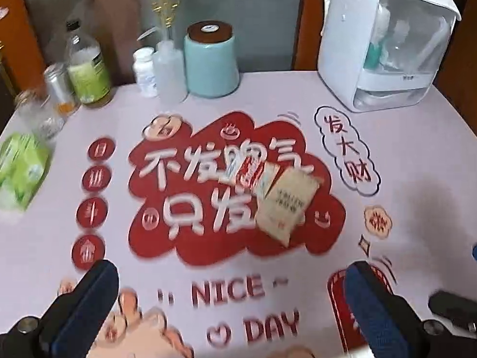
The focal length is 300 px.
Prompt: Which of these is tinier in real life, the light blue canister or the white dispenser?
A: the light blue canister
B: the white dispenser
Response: A: the light blue canister

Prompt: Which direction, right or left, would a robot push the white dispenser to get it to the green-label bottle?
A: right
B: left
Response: B: left

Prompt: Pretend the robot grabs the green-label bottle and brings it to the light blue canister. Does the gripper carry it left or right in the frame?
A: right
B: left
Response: A: right

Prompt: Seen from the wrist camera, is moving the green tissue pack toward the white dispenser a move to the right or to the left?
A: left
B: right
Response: B: right

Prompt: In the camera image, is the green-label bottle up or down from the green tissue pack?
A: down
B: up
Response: B: up

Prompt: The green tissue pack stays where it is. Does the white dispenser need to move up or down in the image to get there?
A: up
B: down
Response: B: down

